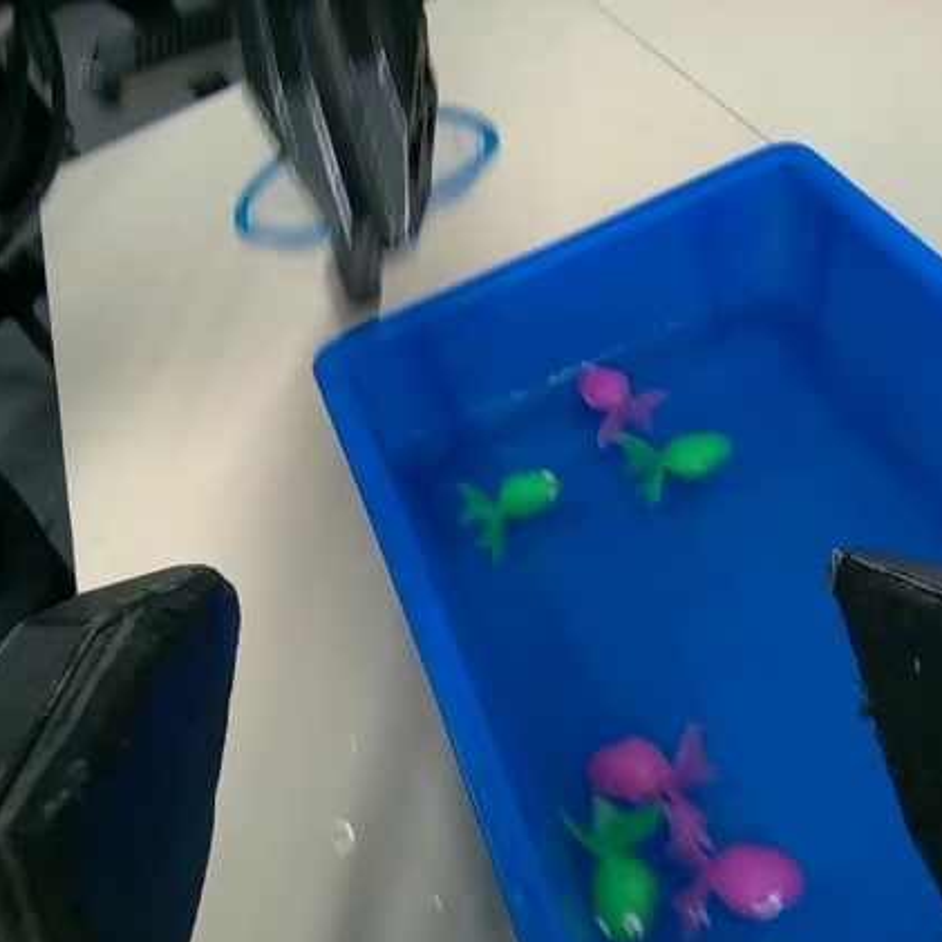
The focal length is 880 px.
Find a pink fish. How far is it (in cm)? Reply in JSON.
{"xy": [757, 882], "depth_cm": 21.9}
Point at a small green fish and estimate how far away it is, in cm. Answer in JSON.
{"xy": [623, 884], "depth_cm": 22.6}
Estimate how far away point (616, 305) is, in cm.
33.1
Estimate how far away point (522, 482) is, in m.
0.32
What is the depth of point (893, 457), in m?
0.31
